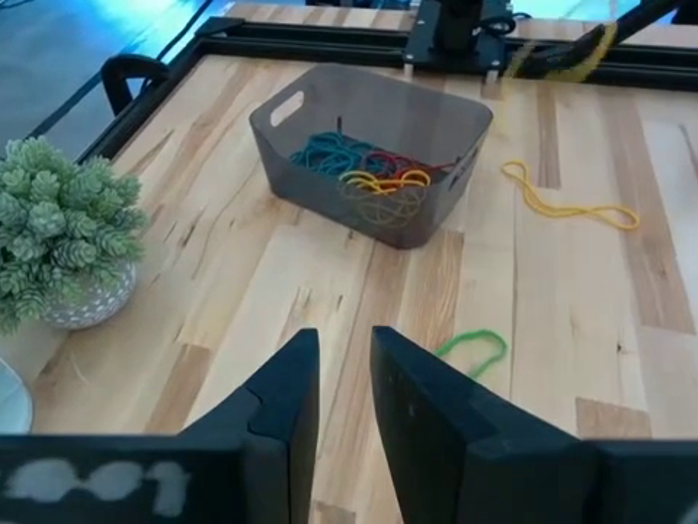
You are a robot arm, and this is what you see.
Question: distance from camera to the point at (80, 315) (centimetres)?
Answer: 34.6

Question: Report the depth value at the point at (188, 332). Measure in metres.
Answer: 0.373

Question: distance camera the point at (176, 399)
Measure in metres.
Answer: 0.335

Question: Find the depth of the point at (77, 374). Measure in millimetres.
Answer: 346

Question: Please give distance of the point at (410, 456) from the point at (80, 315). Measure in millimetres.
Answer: 345

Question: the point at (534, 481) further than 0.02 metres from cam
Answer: Yes.

